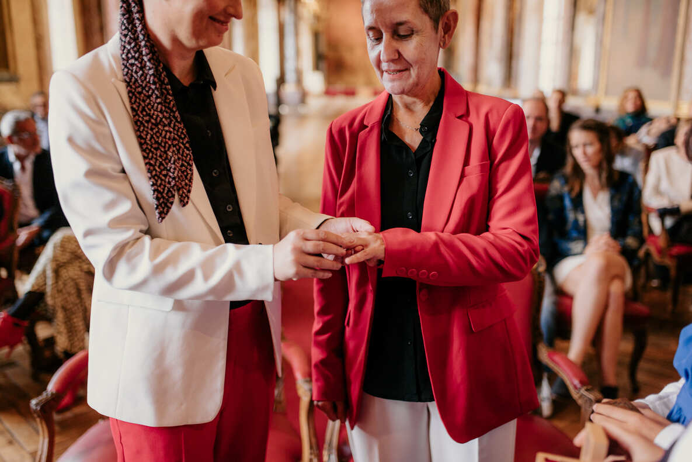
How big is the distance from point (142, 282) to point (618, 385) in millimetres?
3212

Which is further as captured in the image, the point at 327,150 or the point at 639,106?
the point at 639,106

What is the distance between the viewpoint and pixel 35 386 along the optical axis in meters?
3.50

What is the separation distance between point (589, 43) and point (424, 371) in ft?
33.6

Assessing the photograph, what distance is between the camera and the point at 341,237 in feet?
3.82

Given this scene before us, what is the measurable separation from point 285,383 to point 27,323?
1721mm

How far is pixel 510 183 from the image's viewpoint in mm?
1271

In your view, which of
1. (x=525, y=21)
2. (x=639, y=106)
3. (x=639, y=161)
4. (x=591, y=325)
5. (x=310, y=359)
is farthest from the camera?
(x=525, y=21)

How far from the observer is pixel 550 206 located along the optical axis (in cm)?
349

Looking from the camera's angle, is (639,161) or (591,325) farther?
(639,161)

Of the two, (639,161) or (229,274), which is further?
(639,161)

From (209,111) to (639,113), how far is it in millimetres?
7348

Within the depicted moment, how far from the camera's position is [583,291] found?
3.17 m

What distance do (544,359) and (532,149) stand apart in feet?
8.90

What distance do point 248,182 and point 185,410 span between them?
0.52m

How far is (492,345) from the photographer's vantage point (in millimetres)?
1359

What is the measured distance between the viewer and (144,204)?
1.12 metres

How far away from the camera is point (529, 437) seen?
189cm

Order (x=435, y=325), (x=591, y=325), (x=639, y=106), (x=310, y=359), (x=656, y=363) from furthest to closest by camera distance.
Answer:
1. (x=639, y=106)
2. (x=656, y=363)
3. (x=591, y=325)
4. (x=310, y=359)
5. (x=435, y=325)

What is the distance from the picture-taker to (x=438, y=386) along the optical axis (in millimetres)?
1330

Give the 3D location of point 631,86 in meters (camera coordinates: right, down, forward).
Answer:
(4.49, -2.27, 8.79)

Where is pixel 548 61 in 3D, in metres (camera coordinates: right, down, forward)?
(4.40, -3.68, 12.14)

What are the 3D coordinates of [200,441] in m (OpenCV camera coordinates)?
(-0.33, 0.47, 1.26)
